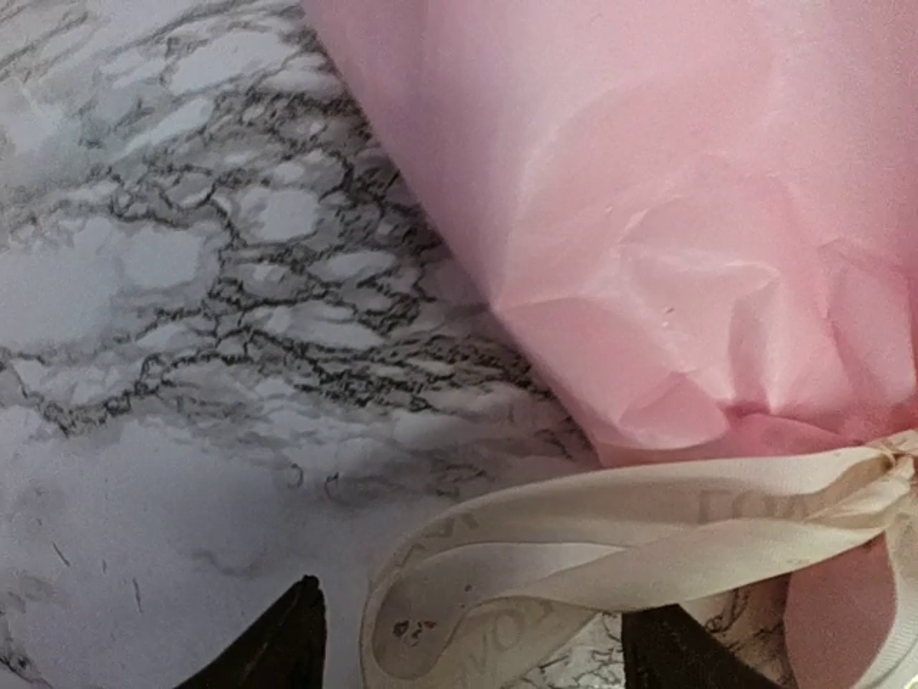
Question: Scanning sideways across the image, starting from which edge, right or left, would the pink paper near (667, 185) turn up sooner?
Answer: Right

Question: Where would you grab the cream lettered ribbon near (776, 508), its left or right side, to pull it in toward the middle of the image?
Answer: Left

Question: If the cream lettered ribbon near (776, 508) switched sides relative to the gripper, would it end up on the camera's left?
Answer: Yes

